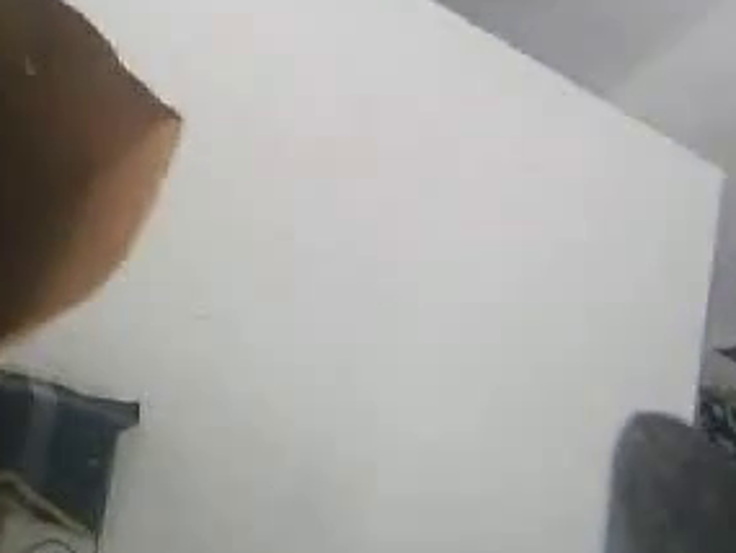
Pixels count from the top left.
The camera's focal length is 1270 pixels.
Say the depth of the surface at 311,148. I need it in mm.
Roughly 640 mm.
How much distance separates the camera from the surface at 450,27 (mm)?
Roughly 717 mm.
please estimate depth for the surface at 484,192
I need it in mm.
Roughly 682 mm.
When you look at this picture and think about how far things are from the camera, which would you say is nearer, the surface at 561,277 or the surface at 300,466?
The surface at 300,466.
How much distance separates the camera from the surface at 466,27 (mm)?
Roughly 722 mm.
